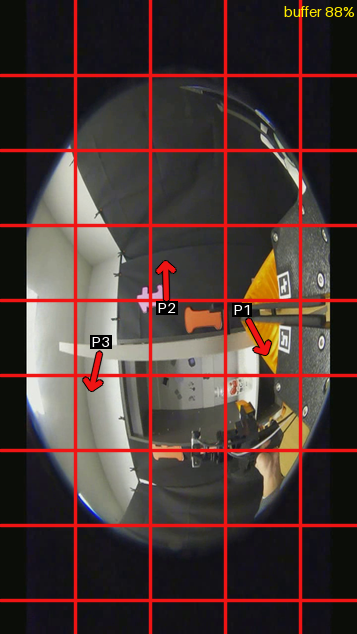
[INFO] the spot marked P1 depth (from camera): 0.09 m.
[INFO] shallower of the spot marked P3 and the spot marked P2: The spot marked P2.
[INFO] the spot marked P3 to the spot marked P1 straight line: 2.26 m.
